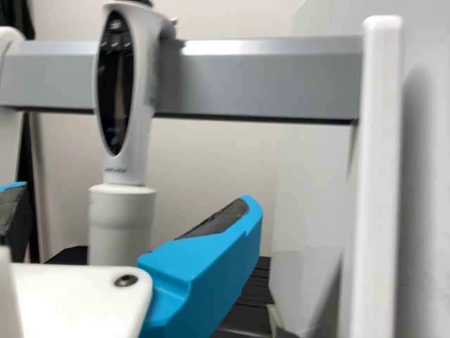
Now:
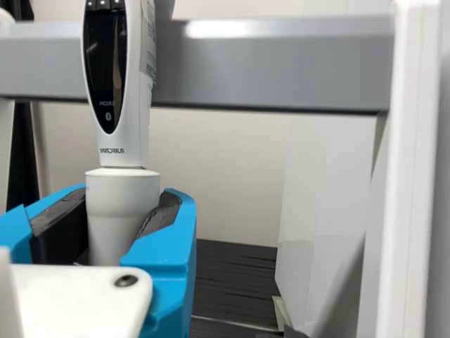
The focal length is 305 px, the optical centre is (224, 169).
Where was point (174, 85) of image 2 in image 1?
[171, 97]
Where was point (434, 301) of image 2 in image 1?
[409, 294]
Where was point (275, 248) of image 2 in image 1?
[269, 258]
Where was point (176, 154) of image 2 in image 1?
[173, 166]
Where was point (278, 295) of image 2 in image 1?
[272, 303]
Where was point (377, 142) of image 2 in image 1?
[351, 147]
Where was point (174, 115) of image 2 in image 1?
[171, 128]
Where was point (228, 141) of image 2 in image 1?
[225, 153]
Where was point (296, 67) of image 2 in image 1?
[278, 81]
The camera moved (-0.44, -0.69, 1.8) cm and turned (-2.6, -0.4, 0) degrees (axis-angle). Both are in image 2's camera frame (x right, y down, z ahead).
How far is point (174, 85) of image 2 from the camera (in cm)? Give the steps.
Same point in image 1: (171, 97)
Lens distortion: small
Without the rotation = (171, 97) rotated by (2.6, 0.4, 0) degrees = (173, 82)
Disparity in y = 82 − 85 = -3 px, too small to triangulate
Depth ≈ 17.7 cm
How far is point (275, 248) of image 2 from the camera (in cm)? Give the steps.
Same point in image 1: (269, 258)
Lens distortion: small
Without the rotation = (269, 258) rotated by (2.6, 0.4, 0) degrees = (271, 243)
Disparity in y = 243 − 248 = -5 px, too small to triangulate
Depth ≈ 69.7 cm
